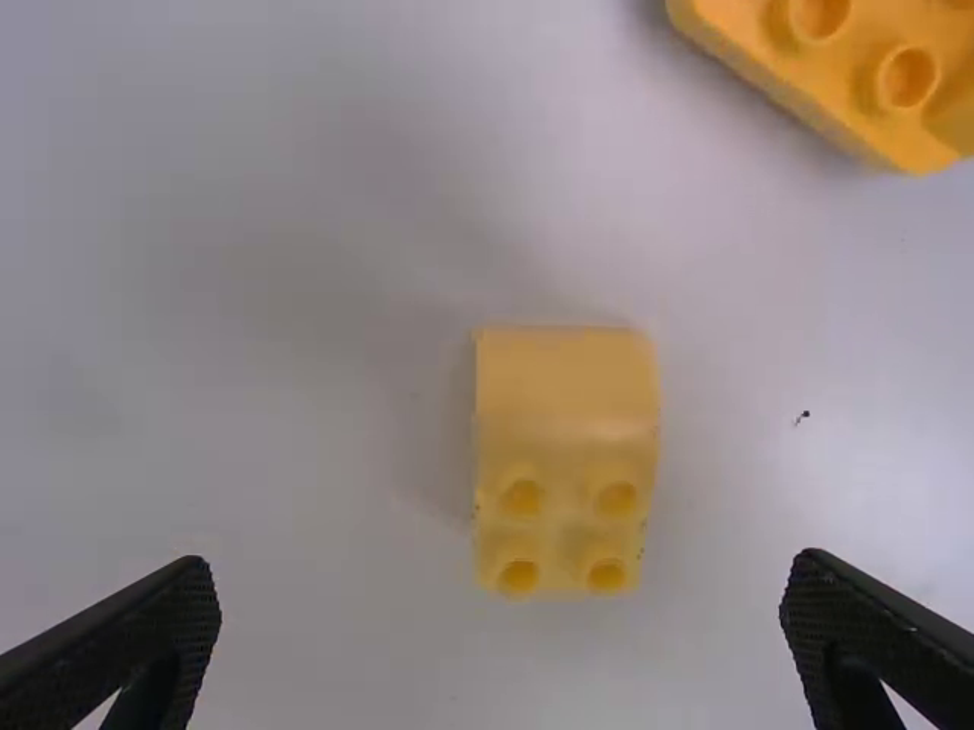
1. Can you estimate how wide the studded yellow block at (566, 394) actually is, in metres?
About 0.029 metres.
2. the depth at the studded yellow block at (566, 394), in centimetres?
About 9.8 centimetres.
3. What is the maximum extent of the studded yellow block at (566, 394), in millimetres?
About 49 millimetres.
